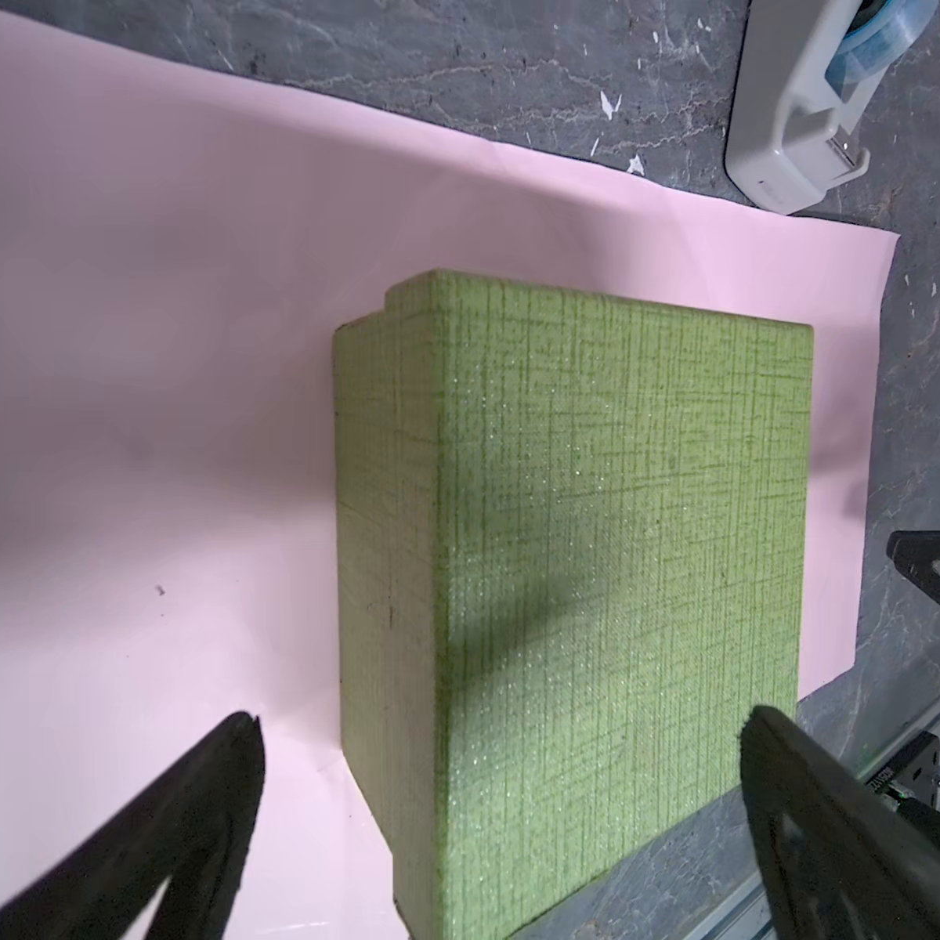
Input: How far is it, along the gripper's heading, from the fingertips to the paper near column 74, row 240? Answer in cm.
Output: 7.1
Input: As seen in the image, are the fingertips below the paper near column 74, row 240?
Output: yes
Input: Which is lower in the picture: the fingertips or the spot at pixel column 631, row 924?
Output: the spot at pixel column 631, row 924
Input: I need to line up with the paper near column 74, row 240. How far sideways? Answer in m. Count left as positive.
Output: +0.100
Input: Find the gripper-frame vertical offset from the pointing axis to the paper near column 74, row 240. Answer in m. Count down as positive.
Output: -0.073
